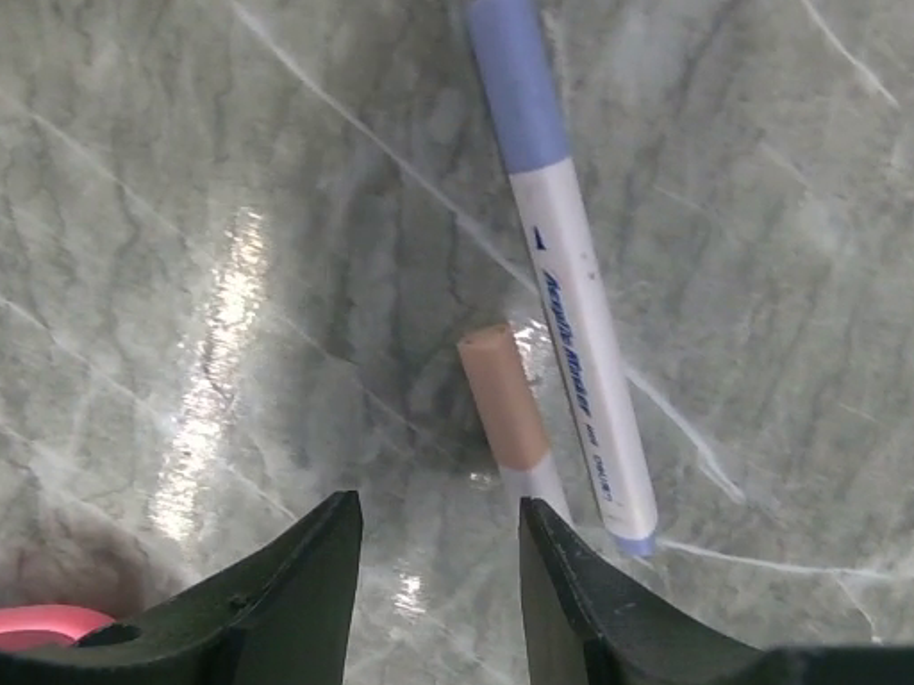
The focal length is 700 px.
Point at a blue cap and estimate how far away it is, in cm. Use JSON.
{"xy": [507, 40], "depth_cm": 12.5}
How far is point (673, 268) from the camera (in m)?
0.152
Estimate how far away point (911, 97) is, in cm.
14.3
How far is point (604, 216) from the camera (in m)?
0.146
